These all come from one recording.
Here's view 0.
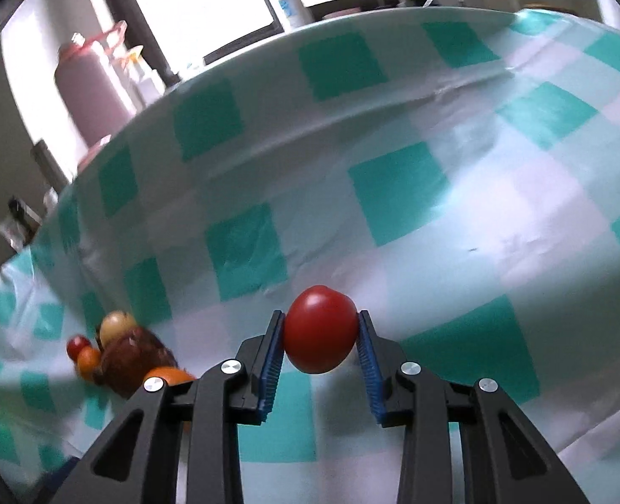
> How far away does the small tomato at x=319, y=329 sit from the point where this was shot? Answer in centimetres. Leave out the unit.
10.3
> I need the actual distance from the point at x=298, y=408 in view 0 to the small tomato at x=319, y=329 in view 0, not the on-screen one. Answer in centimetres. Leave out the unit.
5.9
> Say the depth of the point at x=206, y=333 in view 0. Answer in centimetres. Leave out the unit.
17.2
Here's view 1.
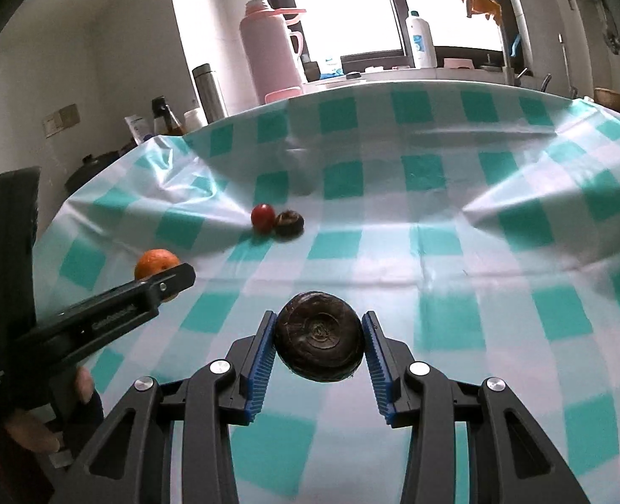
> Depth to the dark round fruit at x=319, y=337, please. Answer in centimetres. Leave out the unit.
10.5
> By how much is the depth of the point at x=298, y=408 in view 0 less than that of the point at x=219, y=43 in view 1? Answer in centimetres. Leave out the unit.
57.5
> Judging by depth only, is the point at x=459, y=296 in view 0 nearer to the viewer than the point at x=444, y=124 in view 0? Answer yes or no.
yes
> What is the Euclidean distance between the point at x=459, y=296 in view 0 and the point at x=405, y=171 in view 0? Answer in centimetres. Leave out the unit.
8.2
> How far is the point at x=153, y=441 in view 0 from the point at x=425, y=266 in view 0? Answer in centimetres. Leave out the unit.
12.2
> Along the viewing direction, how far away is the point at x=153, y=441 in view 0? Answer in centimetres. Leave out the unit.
4.3
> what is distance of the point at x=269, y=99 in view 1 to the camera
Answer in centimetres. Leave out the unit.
45.5
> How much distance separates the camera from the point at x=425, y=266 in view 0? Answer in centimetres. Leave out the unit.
11.0
